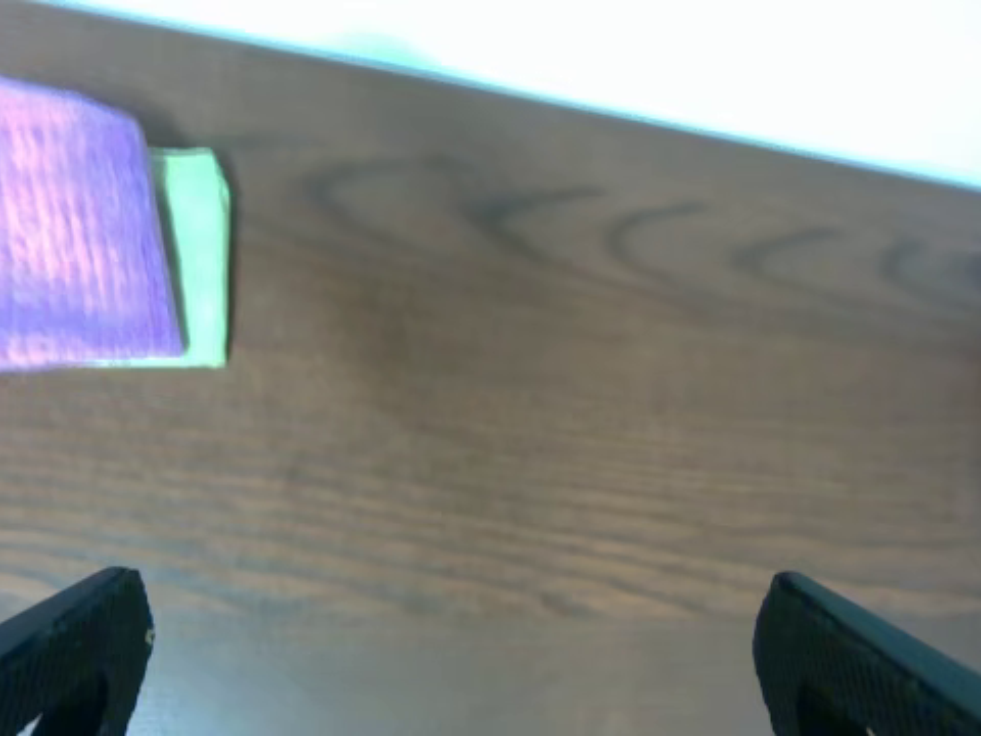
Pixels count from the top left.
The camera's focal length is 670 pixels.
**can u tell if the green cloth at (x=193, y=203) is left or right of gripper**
left

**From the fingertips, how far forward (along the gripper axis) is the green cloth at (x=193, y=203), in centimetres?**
about 28.9 cm

